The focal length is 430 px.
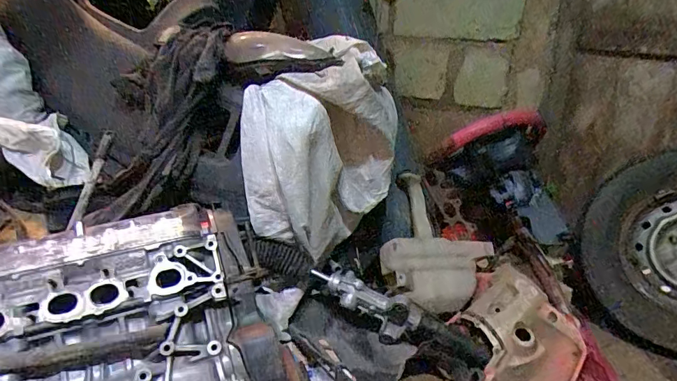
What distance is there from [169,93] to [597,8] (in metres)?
1.18

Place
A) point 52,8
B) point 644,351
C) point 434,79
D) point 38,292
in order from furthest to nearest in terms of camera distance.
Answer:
point 434,79
point 644,351
point 52,8
point 38,292

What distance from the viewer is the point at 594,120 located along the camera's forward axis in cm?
131.2

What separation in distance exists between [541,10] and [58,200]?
138.4 cm

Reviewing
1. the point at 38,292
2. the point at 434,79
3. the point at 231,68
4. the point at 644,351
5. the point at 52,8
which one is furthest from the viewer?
the point at 434,79

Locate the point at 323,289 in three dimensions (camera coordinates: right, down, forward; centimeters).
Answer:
(-3.7, 24.1, 105.7)

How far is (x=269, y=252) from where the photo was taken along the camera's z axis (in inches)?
40.81

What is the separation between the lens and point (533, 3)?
1216 mm

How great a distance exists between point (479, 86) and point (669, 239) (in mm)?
683

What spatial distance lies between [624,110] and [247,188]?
1.12m

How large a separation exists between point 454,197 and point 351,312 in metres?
0.45

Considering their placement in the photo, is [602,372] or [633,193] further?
[633,193]

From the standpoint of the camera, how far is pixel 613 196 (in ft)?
4.12

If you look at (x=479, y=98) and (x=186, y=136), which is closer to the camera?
(x=186, y=136)

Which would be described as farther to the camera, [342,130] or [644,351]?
[644,351]

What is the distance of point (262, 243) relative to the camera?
1.03 m

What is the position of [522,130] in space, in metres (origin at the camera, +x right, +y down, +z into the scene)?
(0.499, -0.164, 1.176)

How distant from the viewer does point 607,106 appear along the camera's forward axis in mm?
1299

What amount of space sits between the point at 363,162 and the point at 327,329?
1.369 feet

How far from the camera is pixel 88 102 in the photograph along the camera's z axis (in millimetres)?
1138

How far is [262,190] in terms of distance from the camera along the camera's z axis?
3.154 feet

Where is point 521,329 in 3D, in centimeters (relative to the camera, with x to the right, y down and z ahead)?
(41.6, 31.5, 98.5)

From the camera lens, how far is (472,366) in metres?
1.01
